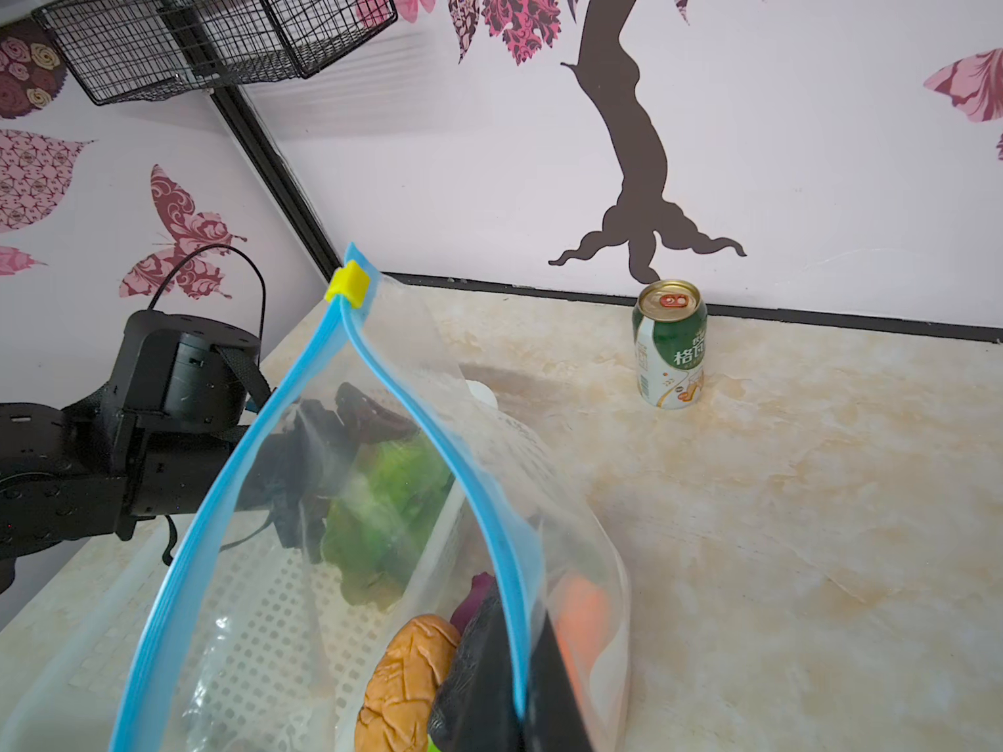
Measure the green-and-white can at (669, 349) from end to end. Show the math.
Physical span ≈ 11.8 cm
Edge pixels: (669, 280), (669, 408)
Apparent span = 408 − 280 = 128 px
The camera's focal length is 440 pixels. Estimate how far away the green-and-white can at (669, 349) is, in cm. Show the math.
Depth = focal length × physical span / apparent span = 440 × 11.8 / 128 = 40.6 cm
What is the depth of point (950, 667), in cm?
28.0
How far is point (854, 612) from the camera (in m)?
0.310
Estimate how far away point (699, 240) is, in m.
0.529
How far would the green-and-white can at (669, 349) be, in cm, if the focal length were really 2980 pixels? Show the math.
Depth = focal length × physical span / apparent span = 2980 × 11.8 / 128 = 274.7 cm
